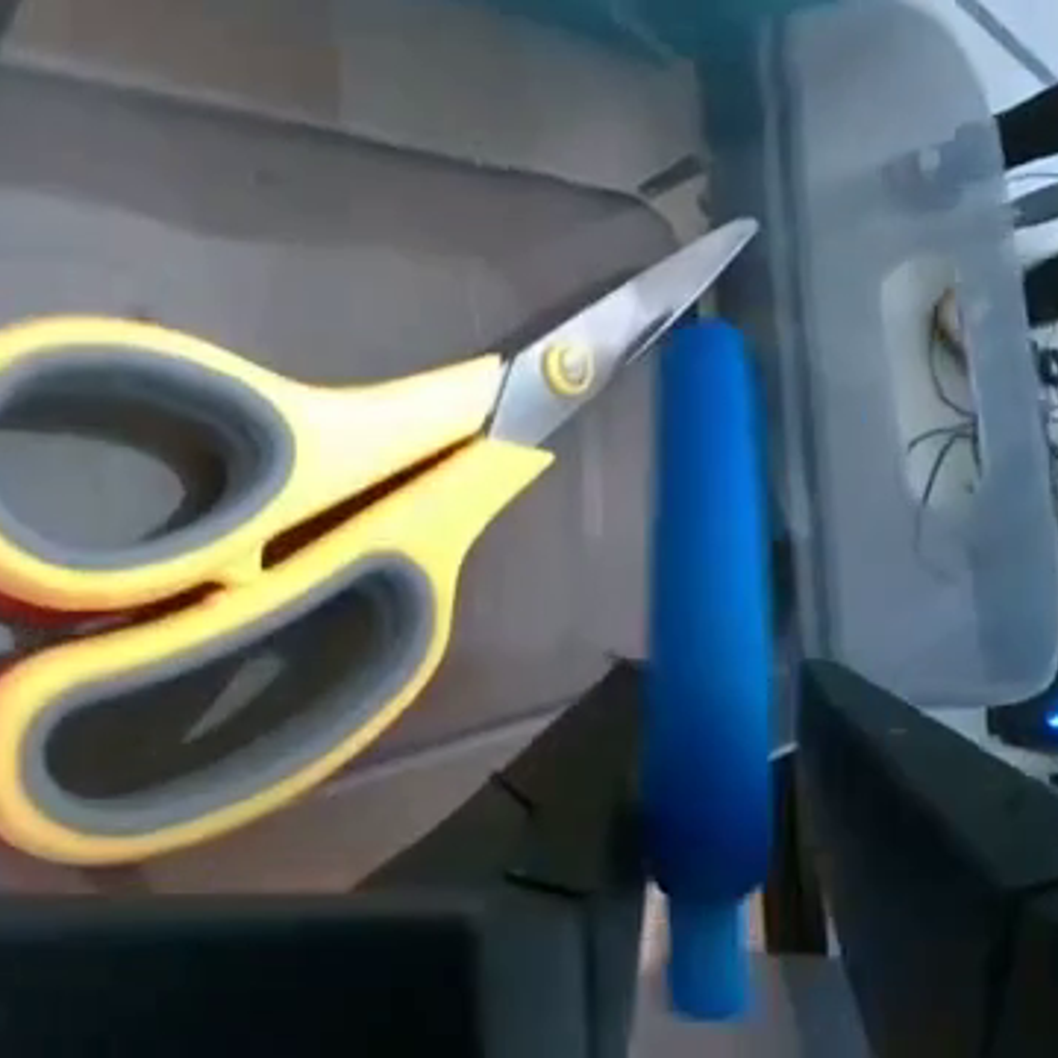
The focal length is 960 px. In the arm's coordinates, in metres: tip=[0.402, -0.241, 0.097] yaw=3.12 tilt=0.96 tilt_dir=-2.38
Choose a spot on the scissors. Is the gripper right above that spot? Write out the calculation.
Scissors: at (374, 471)
Where the gripper would land: (343, 727)
Error right in the picture: about -0.004 m
Error up in the picture: about 0.045 m
Picture right, in the arm's axes = (cos(yaw), sin(yaw)) = (cos(3.12), sin(3.12)) = (-1.000, 0.022)
Picture up, in the arm's axes = (-sin(yaw), cos(yaw)) = (-0.022, -1.000)
Move = error right * picture right + error up * picture up = -0.004 * (-1.000, 0.022) + 0.045 * (-0.022, -1.000) = (0.003, -0.045) m
New position = tip + move = (0.402, -0.241) + (0.003, -0.045) = (0.405, -0.286) m
Distance to move = sqrt(0.003^2 + (-0.045)^2) = 0.045 m
Lined up (within 0.02 m)? 0.045 >= 0.02, so no
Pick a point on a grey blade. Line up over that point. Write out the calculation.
Grey blade: at (621, 324)
Where the gripper would land: (343, 727)
Error right in the picture: about 0.052 m
Error up in the picture: about 0.091 m
Picture right, in the arm's axes = (cos(yaw), sin(yaw)) = (cos(3.12), sin(3.12)) = (-1.000, 0.022)
Picture up, in the arm's axes = (-sin(yaw), cos(yaw)) = (-0.022, -1.000)
Move = error right * picture right + error up * picture up = 0.052 * (-1.000, 0.022) + 0.091 * (-0.022, -1.000) = (-0.054, -0.090) m
New position = tip + move = (0.402, -0.241) + (-0.054, -0.090) = (0.348, -0.331) m
Distance to move = sqrt((-0.054)^2 + (-0.090)^2) = 0.105 m
Lined up to begin with (within 0.02 m)? 0.105 >= 0.02, so no
